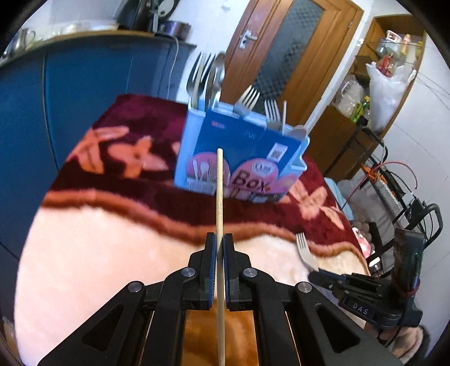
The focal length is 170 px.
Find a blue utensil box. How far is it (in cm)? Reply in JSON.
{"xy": [242, 158], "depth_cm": 20.1}
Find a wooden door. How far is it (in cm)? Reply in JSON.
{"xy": [281, 56], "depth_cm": 99.6}
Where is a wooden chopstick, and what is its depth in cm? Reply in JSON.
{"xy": [219, 197], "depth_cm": 14.6}
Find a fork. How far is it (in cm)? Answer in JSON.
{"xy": [304, 249], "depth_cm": 23.0}
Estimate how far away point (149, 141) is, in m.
0.278
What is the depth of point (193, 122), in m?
0.174
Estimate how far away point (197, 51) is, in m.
1.088
